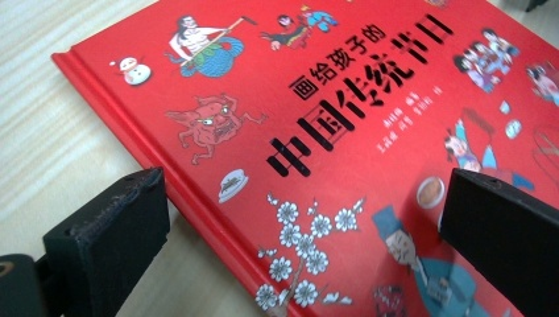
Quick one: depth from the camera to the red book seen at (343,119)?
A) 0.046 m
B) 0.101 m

B) 0.101 m

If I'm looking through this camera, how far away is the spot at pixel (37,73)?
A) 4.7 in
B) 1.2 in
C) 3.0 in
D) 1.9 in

A) 4.7 in

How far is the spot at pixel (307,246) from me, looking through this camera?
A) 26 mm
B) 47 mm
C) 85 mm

C) 85 mm

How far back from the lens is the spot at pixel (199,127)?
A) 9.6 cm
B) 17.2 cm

A) 9.6 cm

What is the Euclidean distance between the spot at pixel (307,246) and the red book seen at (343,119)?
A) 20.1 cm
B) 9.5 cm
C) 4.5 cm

C) 4.5 cm

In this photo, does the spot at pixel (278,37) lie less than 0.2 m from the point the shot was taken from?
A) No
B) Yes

B) Yes

